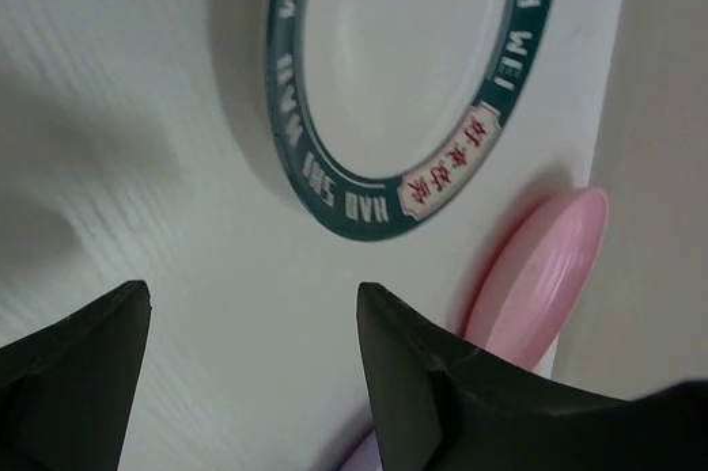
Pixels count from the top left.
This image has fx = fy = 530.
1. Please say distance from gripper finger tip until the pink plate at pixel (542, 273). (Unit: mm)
388 millimeters in a straight line.
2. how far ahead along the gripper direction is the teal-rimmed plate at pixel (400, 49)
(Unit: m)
Still 0.112 meters.
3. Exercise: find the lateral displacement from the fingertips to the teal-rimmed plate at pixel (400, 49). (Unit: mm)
I'd say 55 millimeters to the right.
